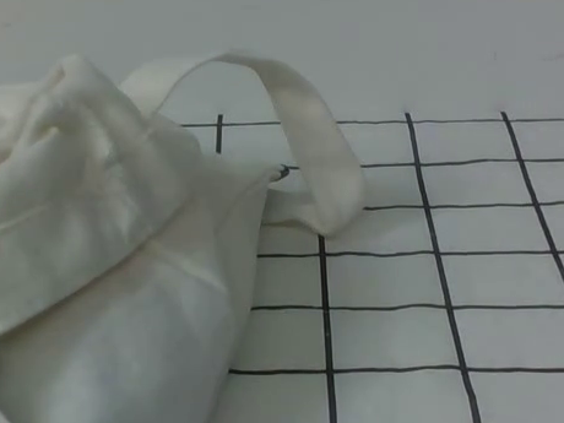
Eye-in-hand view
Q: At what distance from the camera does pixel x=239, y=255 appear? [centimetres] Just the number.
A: 45.0
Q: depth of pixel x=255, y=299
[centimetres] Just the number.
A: 46.5
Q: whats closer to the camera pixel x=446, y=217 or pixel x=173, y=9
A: pixel x=446, y=217
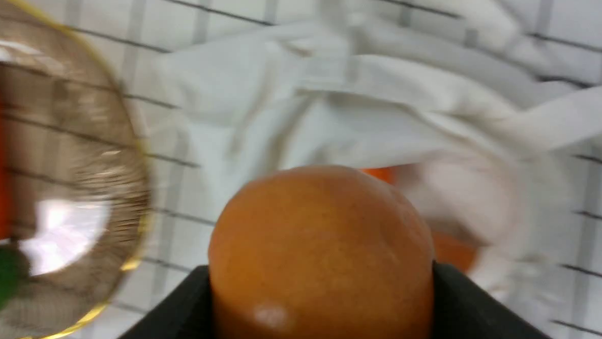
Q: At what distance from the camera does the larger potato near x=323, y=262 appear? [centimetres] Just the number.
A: 9.3
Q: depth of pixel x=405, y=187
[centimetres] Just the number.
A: 29.5
